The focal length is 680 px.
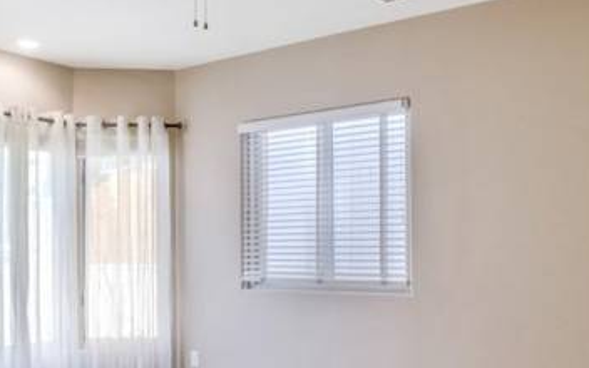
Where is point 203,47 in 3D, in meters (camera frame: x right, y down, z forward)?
(-0.68, -0.98, 5.10)

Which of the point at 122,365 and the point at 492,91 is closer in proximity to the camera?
the point at 492,91

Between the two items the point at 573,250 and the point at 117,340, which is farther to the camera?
the point at 117,340

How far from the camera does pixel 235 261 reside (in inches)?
205

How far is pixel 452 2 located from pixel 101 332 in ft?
11.4

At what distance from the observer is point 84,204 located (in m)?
5.33

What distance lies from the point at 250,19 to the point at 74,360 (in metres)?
2.88

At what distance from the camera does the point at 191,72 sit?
5.59 metres

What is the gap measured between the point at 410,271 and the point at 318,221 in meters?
0.76

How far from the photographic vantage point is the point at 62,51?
5096mm

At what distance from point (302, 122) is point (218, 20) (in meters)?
0.92

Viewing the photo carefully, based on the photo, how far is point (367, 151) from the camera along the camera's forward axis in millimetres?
4622

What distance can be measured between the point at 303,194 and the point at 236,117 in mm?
884

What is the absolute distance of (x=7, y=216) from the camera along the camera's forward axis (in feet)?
15.9

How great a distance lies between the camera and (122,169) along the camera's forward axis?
5.41m

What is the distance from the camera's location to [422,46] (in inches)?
177

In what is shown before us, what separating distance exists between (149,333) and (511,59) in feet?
10.8

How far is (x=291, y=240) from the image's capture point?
4.90m

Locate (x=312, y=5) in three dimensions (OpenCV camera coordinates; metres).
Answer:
(0.10, -1.07, 4.30)

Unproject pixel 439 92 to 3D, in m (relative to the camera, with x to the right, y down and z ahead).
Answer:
(0.90, -0.56, 4.40)

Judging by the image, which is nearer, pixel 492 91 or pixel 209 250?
pixel 492 91
